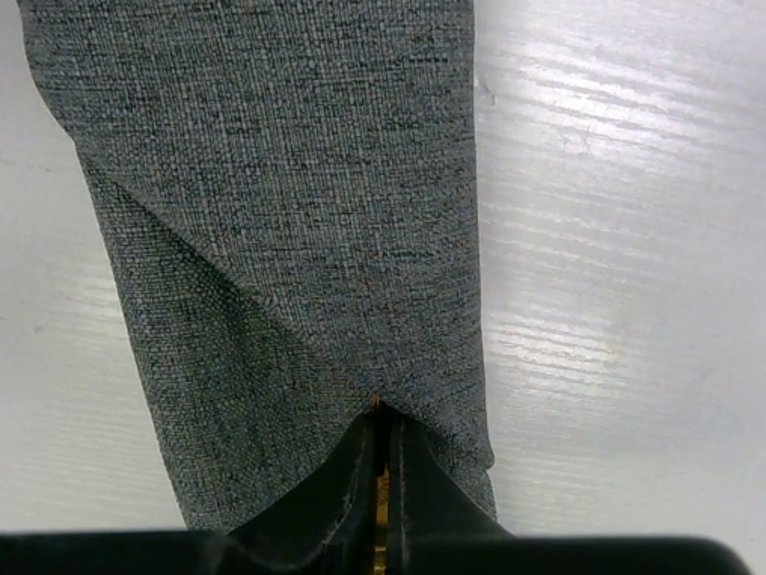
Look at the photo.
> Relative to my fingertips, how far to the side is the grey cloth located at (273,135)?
It comes to 26 mm to the left.
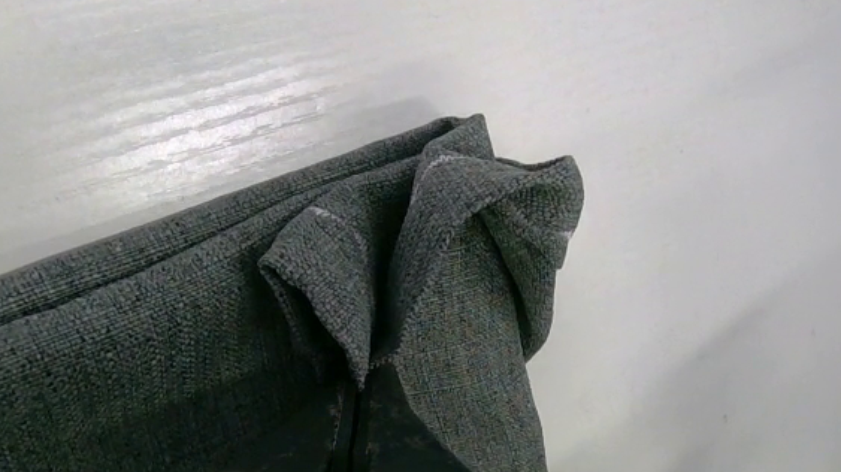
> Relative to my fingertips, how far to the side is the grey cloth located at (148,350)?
It comes to 43 mm to the left.
